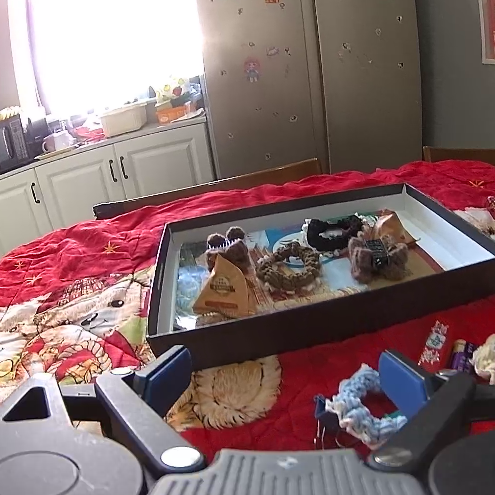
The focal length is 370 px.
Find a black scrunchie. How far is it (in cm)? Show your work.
Pixel: (351, 225)
Edge pixels: (306, 236), (360, 231)
Size in pixels = √((360 - 306)² + (236 - 231)²) = 54 px
True size ≈ 5.7 cm
Depth = focal length × true size / size in pixels = 370 × 5.7 / 54 = 39.1 cm
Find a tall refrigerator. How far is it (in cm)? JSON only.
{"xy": [313, 59], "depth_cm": 123.9}
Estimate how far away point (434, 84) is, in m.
1.383
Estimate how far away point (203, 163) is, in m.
1.670
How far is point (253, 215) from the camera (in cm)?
44.2
